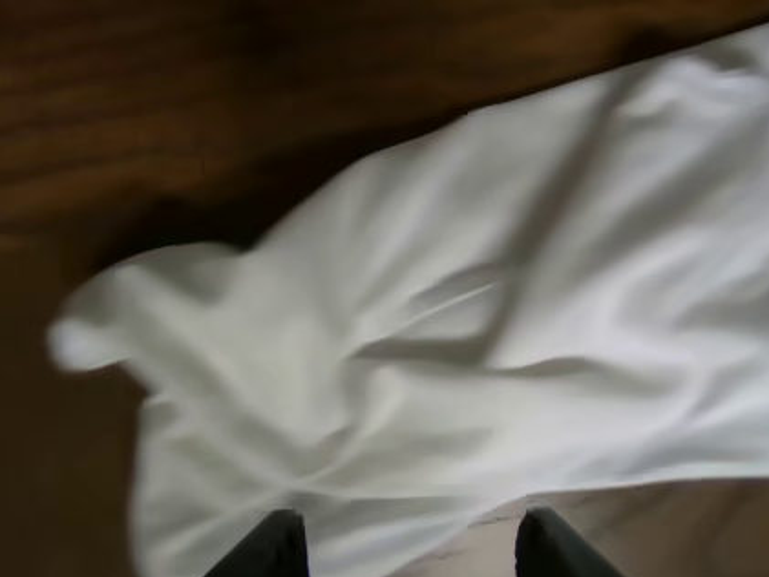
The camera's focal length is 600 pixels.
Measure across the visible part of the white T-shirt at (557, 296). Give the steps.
Real span ≈ 15.6 cm
Edges: (500, 105), (615, 486)
Apparent span = √((615 - 500)² + (486 - 105)²) = 398 px
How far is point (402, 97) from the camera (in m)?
0.217
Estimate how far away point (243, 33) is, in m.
0.210
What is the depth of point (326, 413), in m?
0.213
